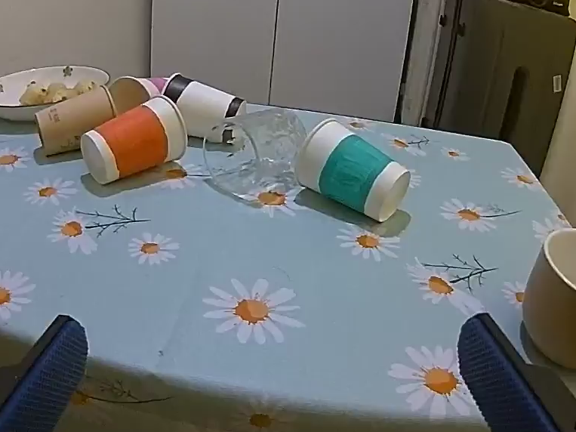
Is a leftward move in the image the correct choice for getting from the teal-sleeved cup at (340, 164) to the brown paper cup at (63, 123)? Answer in JSON. Answer: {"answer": "yes"}
If a crop box centered on the teal-sleeved cup at (340, 164) were slid until it was centered on the orange-sleeved cup at (146, 137), would it slide left or right? Answer in JSON. Answer: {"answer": "left"}
